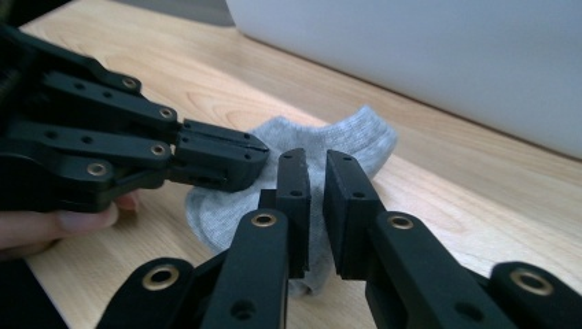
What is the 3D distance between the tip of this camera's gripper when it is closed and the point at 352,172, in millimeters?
29

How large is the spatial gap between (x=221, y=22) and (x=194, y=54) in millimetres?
52

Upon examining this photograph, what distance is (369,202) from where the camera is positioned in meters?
0.073

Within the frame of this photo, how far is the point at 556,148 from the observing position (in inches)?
5.62

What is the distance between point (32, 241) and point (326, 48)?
0.613ft

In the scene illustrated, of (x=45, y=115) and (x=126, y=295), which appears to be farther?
(x=45, y=115)

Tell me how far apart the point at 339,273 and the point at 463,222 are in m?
0.084

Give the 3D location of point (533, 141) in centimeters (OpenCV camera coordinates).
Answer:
(12.2, -1.1, 14.9)

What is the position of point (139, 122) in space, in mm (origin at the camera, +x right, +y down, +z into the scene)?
(-63, -17, 123)

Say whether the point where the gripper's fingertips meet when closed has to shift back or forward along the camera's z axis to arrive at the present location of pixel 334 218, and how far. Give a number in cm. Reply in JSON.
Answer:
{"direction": "back", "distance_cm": 2.8}

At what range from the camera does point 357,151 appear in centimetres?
12.0

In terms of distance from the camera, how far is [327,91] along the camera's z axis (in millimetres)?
204

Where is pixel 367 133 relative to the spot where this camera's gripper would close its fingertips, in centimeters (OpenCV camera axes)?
(2.1, -1.8, 0.2)

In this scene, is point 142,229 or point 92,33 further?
point 92,33

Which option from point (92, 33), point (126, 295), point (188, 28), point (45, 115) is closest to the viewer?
point (126, 295)

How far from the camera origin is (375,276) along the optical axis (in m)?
0.072

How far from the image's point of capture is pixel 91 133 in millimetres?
104

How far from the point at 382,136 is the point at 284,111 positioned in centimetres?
9.2

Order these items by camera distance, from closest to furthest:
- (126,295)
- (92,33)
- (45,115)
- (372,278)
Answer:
(126,295), (372,278), (45,115), (92,33)

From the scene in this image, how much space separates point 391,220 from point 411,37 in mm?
120

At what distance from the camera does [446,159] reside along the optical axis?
15.5 centimetres

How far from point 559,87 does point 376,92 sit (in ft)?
0.300

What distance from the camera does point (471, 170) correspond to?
0.487ft

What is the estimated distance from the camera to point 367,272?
7.6 cm

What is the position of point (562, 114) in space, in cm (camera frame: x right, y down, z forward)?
(11.9, -2.2, 13.0)

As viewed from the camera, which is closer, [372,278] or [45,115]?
[372,278]

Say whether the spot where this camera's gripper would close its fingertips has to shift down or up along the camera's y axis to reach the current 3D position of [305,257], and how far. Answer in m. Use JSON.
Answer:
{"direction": "down", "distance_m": 0.018}
